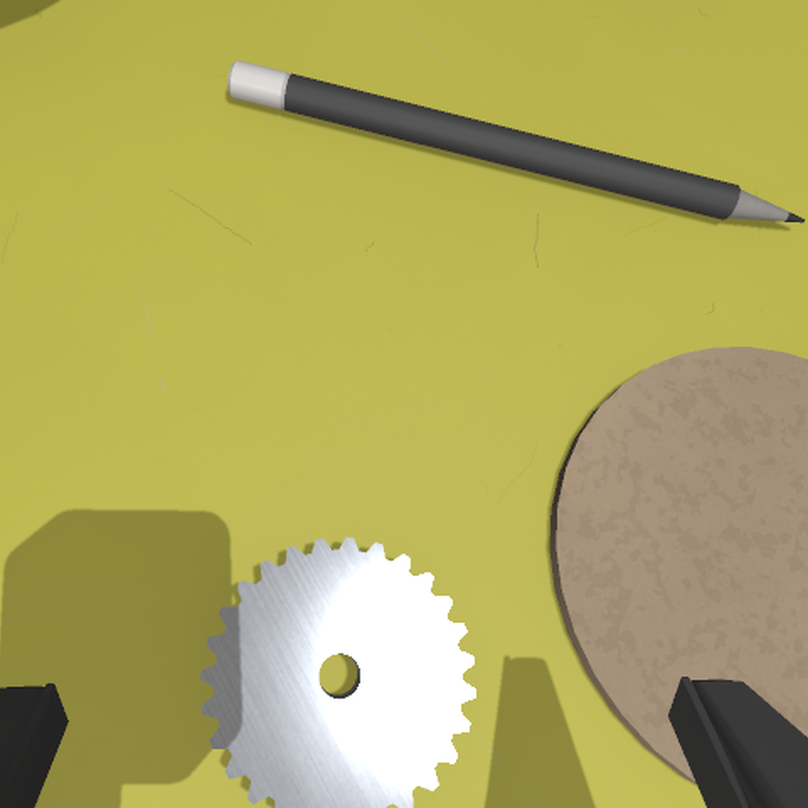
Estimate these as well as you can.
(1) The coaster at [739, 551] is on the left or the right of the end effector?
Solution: right
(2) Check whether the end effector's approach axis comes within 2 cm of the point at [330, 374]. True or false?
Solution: true
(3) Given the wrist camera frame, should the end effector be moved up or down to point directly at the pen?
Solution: up
